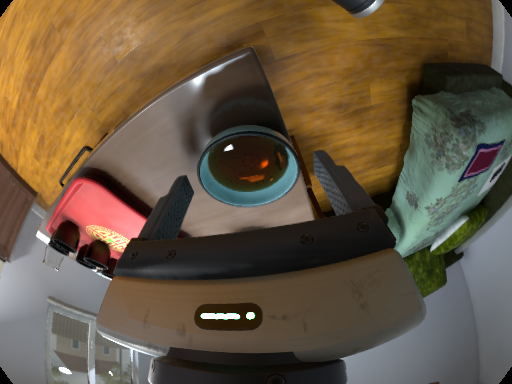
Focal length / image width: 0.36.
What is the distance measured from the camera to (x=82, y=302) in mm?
1288

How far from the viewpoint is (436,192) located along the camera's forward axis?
55.8cm

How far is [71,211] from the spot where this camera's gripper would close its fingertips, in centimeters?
33.4

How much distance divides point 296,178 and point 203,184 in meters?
0.08

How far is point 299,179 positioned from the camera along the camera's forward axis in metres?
0.20

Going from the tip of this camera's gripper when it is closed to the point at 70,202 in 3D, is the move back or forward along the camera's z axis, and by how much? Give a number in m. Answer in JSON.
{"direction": "forward", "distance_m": 0.046}

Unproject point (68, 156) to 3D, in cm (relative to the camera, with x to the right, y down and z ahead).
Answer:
(-123.3, -23.3, 76.7)

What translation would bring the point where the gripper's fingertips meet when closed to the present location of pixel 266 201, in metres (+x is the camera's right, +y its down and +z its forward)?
(0.015, 0.025, 0.023)

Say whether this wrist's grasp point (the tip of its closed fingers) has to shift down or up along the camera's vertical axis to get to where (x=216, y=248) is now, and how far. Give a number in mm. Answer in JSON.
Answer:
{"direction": "down", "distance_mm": 36}

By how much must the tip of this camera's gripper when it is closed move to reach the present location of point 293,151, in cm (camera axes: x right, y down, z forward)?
(3.2, -1.3, -2.2)

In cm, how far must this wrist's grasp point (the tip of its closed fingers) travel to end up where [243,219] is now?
11.6

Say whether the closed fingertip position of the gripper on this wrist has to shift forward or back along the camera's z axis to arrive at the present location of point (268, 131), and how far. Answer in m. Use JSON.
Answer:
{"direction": "back", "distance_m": 0.031}

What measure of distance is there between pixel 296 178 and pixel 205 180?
76mm

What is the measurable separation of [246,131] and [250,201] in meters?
0.08

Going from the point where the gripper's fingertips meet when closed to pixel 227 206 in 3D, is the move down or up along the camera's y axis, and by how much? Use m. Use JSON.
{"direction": "down", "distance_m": 0.034}

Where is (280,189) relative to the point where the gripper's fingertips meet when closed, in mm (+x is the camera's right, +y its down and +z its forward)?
(28, 14, 19)

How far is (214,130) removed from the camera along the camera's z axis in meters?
0.15

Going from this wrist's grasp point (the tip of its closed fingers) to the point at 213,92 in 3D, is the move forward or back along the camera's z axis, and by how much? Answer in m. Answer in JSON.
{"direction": "back", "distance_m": 0.030}

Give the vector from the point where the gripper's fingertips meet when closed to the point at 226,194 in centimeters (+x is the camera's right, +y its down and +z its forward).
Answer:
(-2.3, 1.8, 2.2)

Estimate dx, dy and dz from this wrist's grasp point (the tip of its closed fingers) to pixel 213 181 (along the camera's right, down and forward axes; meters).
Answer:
(-0.033, 0.006, 0.014)
